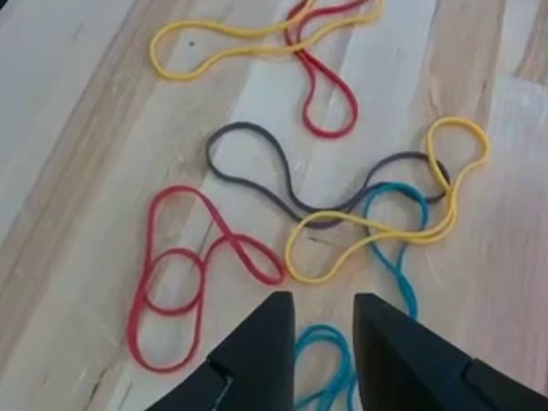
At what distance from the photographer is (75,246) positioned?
0.24 m

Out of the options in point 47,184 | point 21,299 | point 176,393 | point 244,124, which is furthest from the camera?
point 244,124

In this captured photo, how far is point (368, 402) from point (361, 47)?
250mm

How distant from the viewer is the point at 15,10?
0.30m

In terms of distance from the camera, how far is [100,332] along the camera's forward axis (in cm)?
22.1

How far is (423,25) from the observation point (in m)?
0.32

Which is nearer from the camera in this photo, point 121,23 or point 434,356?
point 434,356

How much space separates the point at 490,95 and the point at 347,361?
0.18 metres

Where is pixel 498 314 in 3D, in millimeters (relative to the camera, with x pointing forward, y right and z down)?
(241, 104, 51)

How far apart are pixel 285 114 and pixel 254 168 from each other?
0.04 metres

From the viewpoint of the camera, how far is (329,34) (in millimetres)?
310

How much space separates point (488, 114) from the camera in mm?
295

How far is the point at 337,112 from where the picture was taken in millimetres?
285

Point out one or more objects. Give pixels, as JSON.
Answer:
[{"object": "yellow band", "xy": [408, 234]}]

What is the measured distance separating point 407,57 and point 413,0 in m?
0.05

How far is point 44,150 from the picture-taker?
258 millimetres

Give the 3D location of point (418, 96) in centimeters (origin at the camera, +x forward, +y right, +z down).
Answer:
(29.6, 8.0, -6.0)

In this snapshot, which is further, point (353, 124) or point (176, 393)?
point (353, 124)
